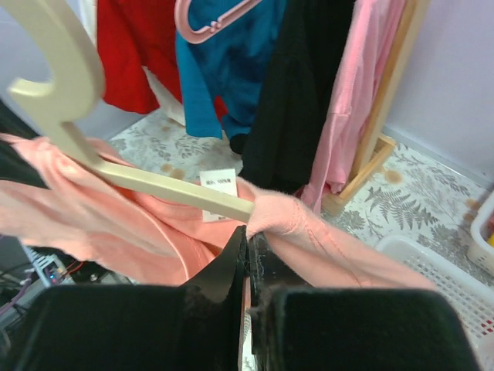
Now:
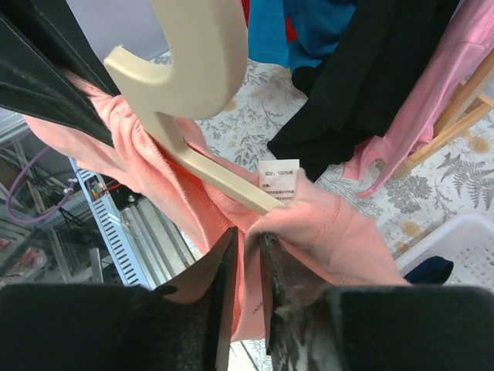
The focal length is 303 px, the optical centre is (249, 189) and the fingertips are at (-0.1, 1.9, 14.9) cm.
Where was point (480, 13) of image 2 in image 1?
[337, 95]
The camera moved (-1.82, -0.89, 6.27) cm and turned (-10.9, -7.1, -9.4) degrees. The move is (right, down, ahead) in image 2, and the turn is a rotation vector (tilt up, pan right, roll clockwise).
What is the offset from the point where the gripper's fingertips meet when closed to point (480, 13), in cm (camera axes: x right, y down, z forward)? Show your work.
Match in image 1: (337, 95)
Lens distortion: small
With the camera's turn undone = (337, 95) rotated by (10.9, 7.1, 9.4) degrees = (410, 42)
Parallax in x = 410 - 480 = -70 px
Pixels from centre = 410 - 249 = 161 px
Depth = (focal length * move right - pixels from centre * move ahead) / parallax = (303 * (-1.82) - 161 * 6.27) / (-70) = (-551.46 - 1009.47) / (-70) = -1560.93 / (-70) = 22.3 cm
Right of the camera ~ 17.2 cm
Down from the camera ~ -13.0 cm
From the fingertips = (right, down, depth) - fingertips = (17.2, -13.0, 22.3) - (-0.1, 1.9, 14.9) = (17.3, -14.9, 7.4) cm
Would the fingertips close on that exact spot? no
